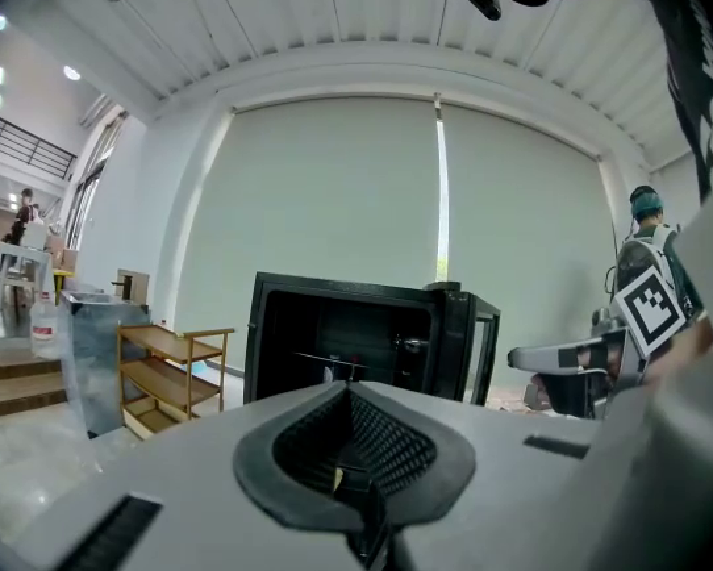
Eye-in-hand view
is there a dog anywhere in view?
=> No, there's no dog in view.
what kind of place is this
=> a bright, high-ceilinged indoor workspace
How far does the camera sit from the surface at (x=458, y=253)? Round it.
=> 43 inches.
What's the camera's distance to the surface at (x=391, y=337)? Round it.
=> 26 inches.
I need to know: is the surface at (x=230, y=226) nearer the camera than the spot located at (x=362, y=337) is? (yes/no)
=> No.
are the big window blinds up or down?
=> The big blinds are pulled down.
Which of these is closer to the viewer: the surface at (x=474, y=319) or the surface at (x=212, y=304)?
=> The surface at (x=474, y=319).
